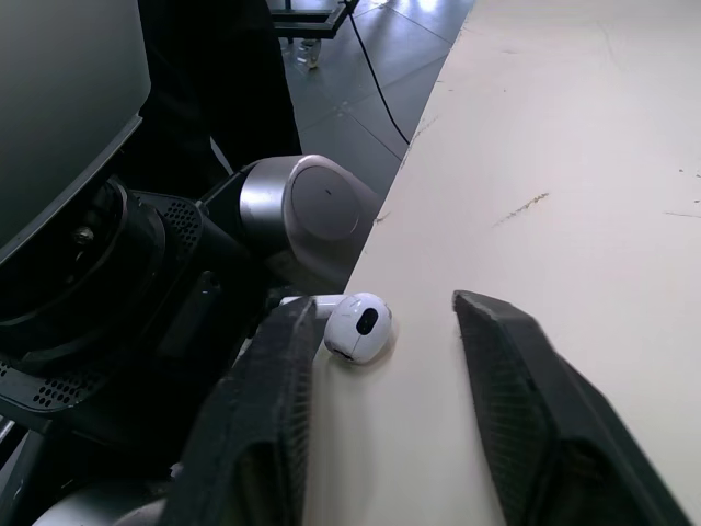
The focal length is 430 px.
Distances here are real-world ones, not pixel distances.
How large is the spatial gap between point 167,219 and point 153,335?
7.4 centimetres

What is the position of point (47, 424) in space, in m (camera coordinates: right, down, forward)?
(-0.159, 0.085, 0.219)

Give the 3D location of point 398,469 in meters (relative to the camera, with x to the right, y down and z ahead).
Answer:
(0.010, 0.044, 0.091)

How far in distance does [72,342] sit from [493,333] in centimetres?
21.6

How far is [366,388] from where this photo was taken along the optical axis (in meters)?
0.104

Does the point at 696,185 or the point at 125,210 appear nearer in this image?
the point at 696,185

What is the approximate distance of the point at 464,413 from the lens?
0.095m

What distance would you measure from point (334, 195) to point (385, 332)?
24.6 centimetres

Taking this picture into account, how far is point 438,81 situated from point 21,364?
24.9cm

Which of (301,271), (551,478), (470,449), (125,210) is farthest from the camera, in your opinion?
(301,271)

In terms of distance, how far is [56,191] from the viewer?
15.0 centimetres

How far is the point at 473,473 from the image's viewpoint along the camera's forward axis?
0.087m

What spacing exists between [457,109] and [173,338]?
0.194 meters

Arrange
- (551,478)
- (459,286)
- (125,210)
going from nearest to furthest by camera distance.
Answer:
(551,478)
(459,286)
(125,210)

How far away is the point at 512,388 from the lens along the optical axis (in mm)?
68

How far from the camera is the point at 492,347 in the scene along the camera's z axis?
0.077m

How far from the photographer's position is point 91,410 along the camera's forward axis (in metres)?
0.219

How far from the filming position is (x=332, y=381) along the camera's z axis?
0.107m

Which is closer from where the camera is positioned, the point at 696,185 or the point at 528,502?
the point at 528,502

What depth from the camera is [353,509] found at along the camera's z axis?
0.287ft

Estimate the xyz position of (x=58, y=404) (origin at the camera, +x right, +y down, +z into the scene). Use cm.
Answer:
(-15.0, 7.2, 21.3)

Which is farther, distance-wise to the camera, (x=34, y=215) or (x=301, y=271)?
(x=301, y=271)

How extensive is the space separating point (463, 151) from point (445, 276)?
6.1 centimetres
